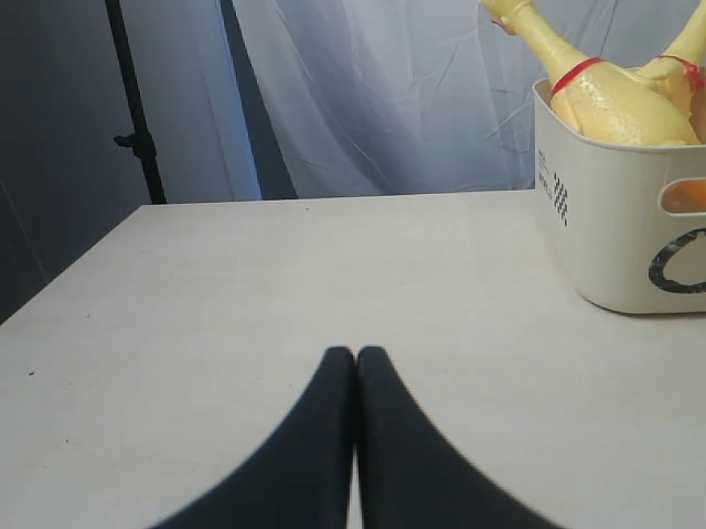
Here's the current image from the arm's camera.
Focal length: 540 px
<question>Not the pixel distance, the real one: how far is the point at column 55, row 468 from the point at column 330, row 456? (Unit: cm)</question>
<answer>approx 36.4 centimeters</answer>
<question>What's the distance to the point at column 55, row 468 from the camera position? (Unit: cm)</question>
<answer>I'd say 36.0 centimeters.</answer>
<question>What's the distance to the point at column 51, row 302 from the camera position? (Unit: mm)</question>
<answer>It's about 553 millimeters away.</answer>
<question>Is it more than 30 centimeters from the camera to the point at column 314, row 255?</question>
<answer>Yes</answer>
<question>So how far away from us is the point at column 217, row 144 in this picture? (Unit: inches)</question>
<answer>Close to 44.3 inches.</answer>
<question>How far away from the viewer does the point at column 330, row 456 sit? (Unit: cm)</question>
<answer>Maybe 7.5 centimeters.</answer>
